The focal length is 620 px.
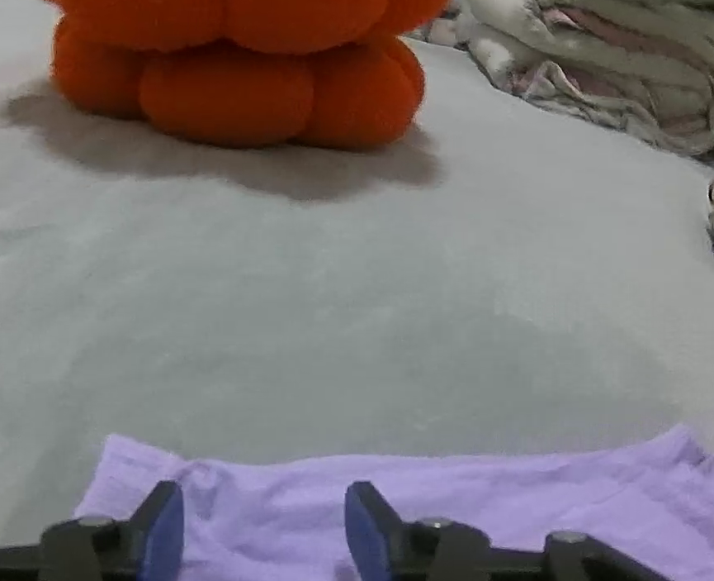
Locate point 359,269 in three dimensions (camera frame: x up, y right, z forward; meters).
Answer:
(0.011, 0.001, 0.344)

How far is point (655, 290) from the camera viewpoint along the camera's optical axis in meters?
0.451

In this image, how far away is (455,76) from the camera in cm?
109.7

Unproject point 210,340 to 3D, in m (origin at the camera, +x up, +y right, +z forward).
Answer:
(-0.021, -0.062, 0.255)

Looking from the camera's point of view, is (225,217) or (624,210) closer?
(225,217)

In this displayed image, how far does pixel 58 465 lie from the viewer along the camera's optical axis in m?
0.176

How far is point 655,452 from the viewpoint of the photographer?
0.261 meters

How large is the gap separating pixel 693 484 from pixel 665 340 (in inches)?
5.82

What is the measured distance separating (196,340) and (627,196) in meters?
0.598

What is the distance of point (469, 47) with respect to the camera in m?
1.484

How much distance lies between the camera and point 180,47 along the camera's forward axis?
16.10 inches

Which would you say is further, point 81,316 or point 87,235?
point 87,235

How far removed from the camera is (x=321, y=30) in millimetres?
409

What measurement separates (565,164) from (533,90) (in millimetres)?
415

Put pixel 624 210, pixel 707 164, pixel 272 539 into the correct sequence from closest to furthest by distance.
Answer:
1. pixel 272 539
2. pixel 624 210
3. pixel 707 164

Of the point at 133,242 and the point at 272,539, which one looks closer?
the point at 272,539

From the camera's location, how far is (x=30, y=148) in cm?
39.4

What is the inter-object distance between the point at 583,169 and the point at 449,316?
19.53 inches

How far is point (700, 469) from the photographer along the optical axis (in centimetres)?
26.0

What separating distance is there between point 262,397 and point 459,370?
0.098 m

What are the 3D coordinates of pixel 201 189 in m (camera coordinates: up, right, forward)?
(0.067, -0.099, 0.390)

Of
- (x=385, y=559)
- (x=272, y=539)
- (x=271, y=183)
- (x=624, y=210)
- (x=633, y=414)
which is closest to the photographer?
(x=385, y=559)

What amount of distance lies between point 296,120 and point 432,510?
1.193 feet
